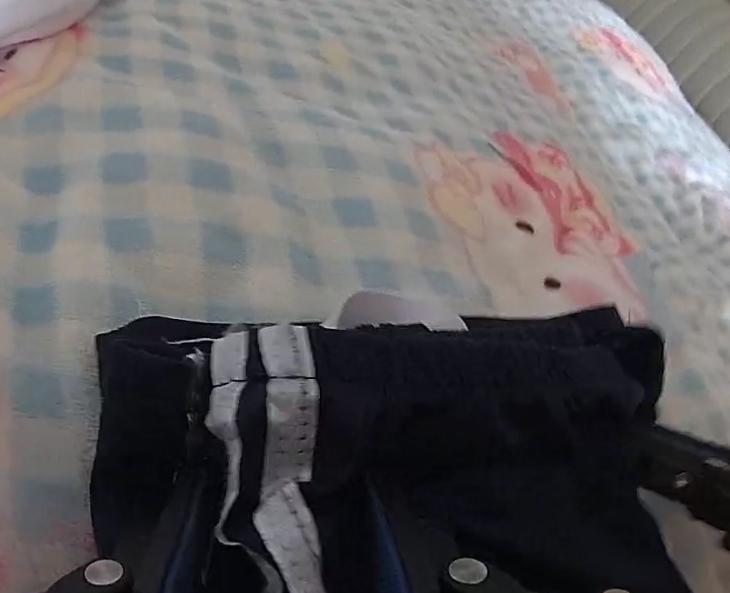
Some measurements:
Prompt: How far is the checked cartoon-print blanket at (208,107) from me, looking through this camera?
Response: It's roughly 200 millimeters from the lens.

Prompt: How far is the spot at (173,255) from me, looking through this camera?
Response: It's roughly 147 millimeters from the lens.

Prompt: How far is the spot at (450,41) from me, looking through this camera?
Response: It's roughly 435 millimeters from the lens.

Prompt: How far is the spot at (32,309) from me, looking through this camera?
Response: It's roughly 115 millimeters from the lens.

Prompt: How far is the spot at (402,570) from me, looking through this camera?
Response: It's roughly 79 millimeters from the lens.

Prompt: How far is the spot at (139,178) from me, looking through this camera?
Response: It's roughly 157 millimeters from the lens.

